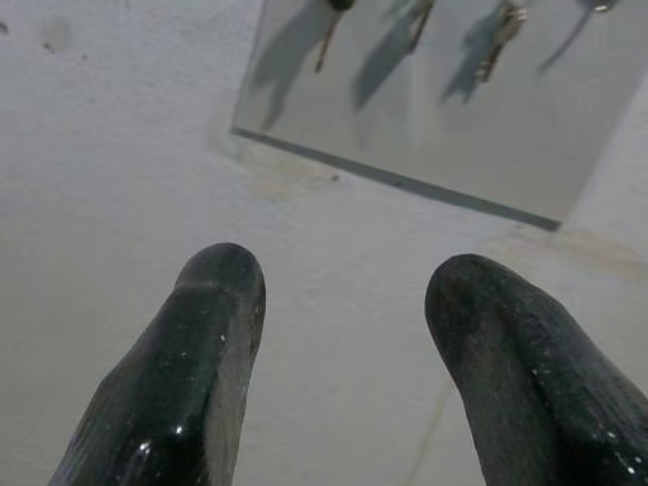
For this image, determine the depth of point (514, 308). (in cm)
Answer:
About 8 cm.
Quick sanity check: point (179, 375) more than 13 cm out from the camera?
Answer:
no
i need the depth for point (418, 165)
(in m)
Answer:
0.41 m from the camera.
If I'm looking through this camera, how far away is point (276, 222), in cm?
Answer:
Somewhere near 44 cm.
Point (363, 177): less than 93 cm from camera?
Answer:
yes
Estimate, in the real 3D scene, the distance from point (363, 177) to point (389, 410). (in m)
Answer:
Looks like 0.25 m.
